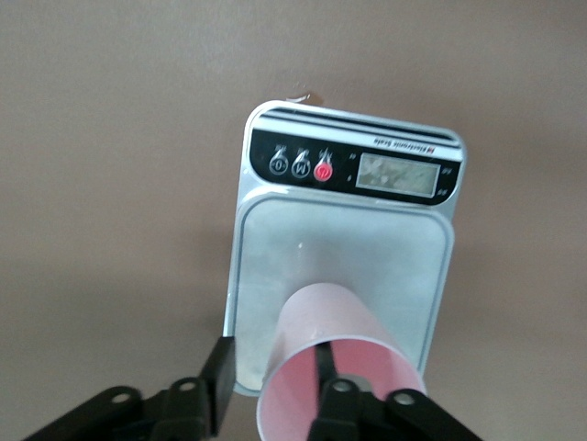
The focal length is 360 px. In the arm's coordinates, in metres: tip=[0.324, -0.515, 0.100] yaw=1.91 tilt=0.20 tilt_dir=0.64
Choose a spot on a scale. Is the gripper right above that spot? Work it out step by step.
Scale: at (347, 199)
Spot straight below the gripper: (274, 359)
Offset right in the image ≈ 0.048 m
Offset up in the image ≈ 0.056 m
Image right, in the arm's axes = (cos(yaw), sin(yaw)) = (cos(1.91), sin(1.91)) = (-0.333, 0.943)
Image up, in the arm's axes = (-sin(yaw), cos(yaw)) = (-0.943, -0.333)
Move = offset right × image right + offset up × image up = 0.048 × (-0.333, 0.943) + 0.056 × (-0.943, -0.333) = (-0.069, 0.027) m
Goal = tip + move = (0.324, -0.515) + (-0.069, 0.027) = (0.255, -0.488) m
Distance to move = √((-0.069)² + 0.027²) = 0.074 m
Lined up (within 0.02 m)? 0.074 ≥ 0.02, so no
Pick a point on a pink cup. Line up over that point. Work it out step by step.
Pink cup: at (323, 312)
Spot straight below the gripper: (274, 359)
Offset right in the image ≈ 0.025 m
Offset up in the image ≈ 0.013 m
Image right, in the arm's axes = (cos(yaw), sin(yaw)) = (cos(1.91), sin(1.91)) = (-0.333, 0.943)
Image up, in the arm's axes = (-sin(yaw), cos(yaw)) = (-0.943, -0.333)
Move = offset right × image right + offset up × image up = 0.025 × (-0.333, 0.943) + 0.013 × (-0.943, -0.333) = (-0.021, 0.019) m
Goal = tip + move = (0.324, -0.515) + (-0.021, 0.019) = (0.303, -0.496) m
Distance to move = √((-0.021)² + 0.019²) = 0.028 m
Lined up before the move (within 0.02 m)? 0.028 ≥ 0.02, so no
